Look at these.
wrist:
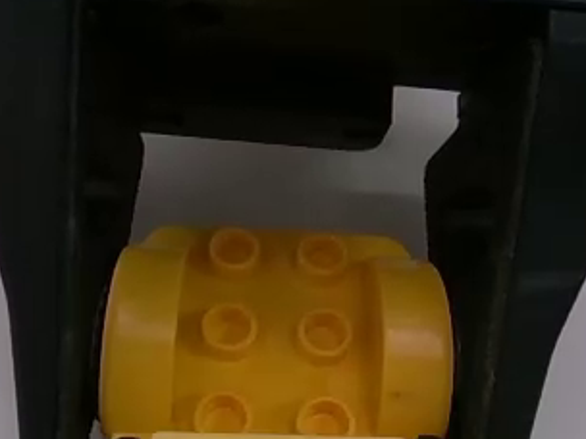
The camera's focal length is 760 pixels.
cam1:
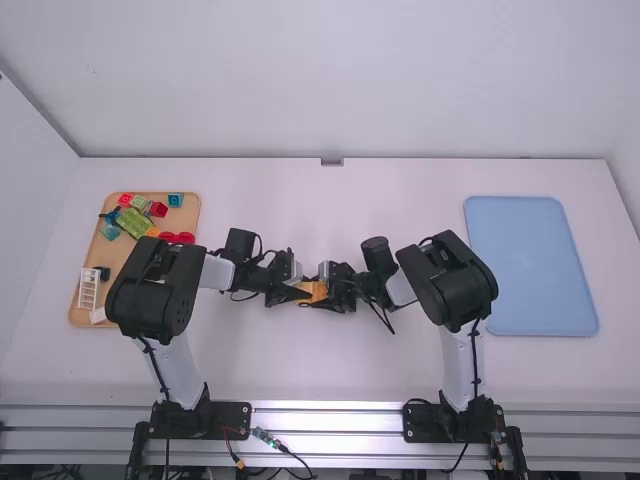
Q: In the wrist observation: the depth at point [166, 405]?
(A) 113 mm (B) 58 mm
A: (A)
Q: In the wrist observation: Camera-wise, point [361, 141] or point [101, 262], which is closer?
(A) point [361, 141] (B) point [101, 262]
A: (B)
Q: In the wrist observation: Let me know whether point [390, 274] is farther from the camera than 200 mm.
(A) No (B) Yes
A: (A)
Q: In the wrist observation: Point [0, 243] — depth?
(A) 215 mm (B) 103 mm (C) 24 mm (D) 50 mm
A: (B)
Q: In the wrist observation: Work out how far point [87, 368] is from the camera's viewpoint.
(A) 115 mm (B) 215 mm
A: (A)
